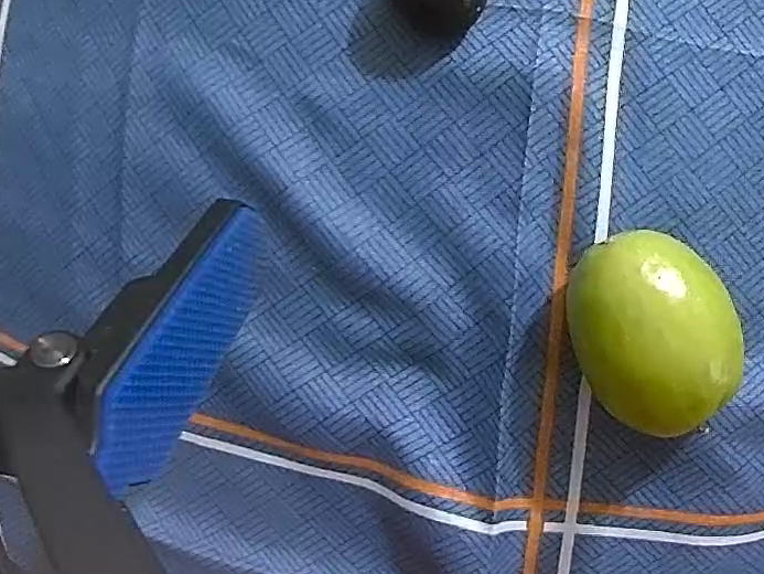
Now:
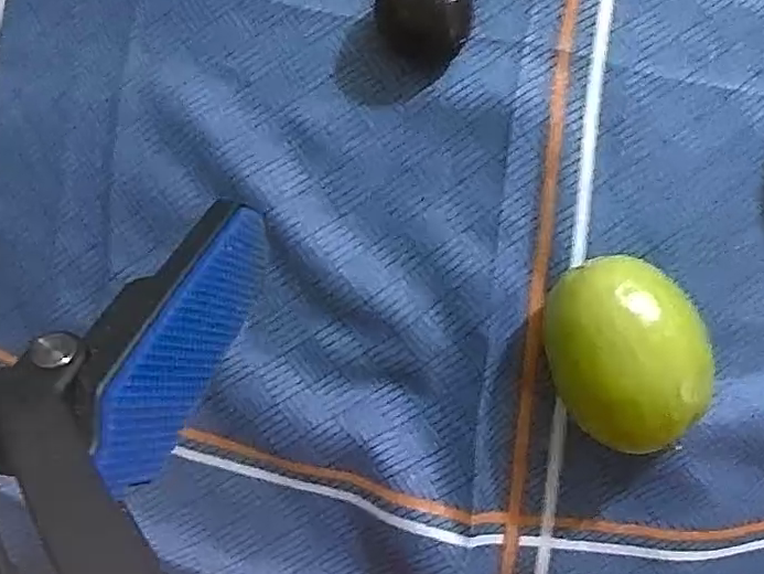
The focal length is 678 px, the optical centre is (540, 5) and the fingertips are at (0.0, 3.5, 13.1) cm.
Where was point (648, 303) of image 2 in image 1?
[675, 280]
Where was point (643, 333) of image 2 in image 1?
[669, 311]
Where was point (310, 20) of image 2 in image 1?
out of view
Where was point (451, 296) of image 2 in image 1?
[471, 275]
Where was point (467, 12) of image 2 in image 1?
out of view
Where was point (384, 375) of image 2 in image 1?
[403, 358]
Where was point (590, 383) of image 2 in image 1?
[615, 364]
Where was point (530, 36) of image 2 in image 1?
[549, 4]
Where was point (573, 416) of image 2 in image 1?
[598, 398]
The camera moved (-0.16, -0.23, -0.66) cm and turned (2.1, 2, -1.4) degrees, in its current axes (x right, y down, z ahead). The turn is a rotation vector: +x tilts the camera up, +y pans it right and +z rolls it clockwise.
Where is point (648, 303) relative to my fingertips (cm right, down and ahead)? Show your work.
Match in image 1: (675, 280)
Lens distortion: too large to triangulate
Depth ≈ 14.5 cm
Right of the camera ≈ 2.5 cm
Down from the camera ≈ 6.9 cm
Offset = (right, down, depth) - fingertips = (2.5, 6.9, 14.5) - (0.0, 3.5, 13.1) = (2.5, 3.4, 1.4) cm
Between the fingers? no
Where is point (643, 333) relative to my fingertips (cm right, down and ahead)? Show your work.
Match in image 1: (669, 311)
Lens distortion: too large to triangulate
Depth ≈ 14.1 cm
Right of the camera ≈ 2.3 cm
Down from the camera ≈ 7.5 cm
Offset = (right, down, depth) - fingertips = (2.3, 7.5, 14.1) - (0.0, 3.5, 13.1) = (2.3, 4.0, 1.0) cm
Between the fingers? no
